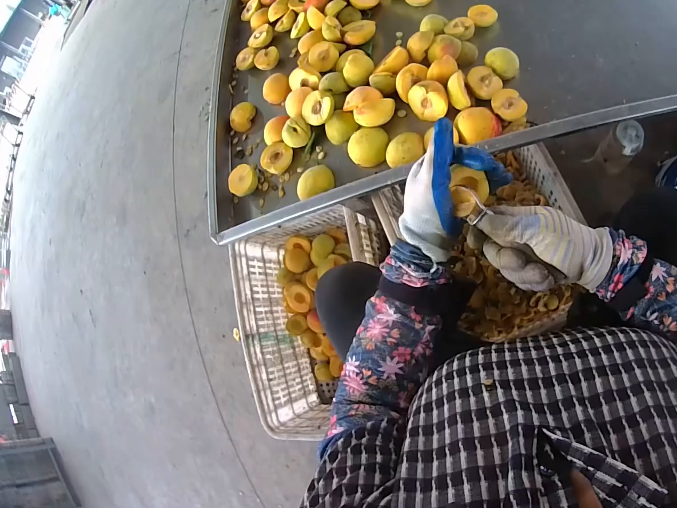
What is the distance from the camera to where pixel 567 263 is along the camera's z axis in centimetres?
28.4

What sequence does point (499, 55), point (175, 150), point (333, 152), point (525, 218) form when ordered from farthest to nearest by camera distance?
point (175, 150), point (333, 152), point (499, 55), point (525, 218)

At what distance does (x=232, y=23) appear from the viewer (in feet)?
2.756

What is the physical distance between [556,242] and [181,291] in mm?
1521

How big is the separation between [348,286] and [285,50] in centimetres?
61.2

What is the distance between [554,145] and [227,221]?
870 mm

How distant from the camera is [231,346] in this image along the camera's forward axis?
126.8 centimetres

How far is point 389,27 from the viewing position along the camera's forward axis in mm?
646

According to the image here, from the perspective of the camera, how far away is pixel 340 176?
0.629 meters

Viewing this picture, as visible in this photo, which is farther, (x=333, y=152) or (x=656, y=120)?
(x=656, y=120)

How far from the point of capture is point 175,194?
1.627 metres

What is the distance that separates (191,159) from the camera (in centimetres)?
159.7

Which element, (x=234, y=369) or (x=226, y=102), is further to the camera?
(x=234, y=369)

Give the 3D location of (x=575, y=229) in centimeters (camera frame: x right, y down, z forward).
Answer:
(22.1, -2.2, 27.8)

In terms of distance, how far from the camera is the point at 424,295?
369mm

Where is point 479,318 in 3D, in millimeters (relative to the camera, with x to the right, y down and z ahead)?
(304, 146, 724)

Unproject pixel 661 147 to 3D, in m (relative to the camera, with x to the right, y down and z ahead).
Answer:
(0.935, -0.318, 0.681)

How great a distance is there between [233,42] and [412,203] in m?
0.806

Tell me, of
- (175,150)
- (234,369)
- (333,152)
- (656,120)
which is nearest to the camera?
(333,152)

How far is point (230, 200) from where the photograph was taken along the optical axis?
735mm

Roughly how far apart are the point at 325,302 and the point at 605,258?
0.367 metres

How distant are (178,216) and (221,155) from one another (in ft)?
3.160

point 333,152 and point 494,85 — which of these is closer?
point 494,85
